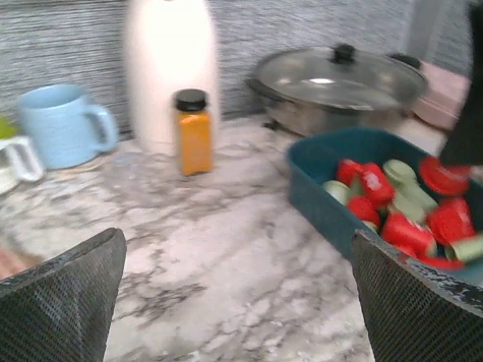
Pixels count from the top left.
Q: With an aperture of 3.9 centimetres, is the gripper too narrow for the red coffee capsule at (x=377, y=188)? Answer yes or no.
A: No
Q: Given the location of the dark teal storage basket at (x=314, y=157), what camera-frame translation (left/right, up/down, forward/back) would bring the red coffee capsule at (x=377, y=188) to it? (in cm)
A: 5.2 to the left, then 4.0 up, then 8.4 forward
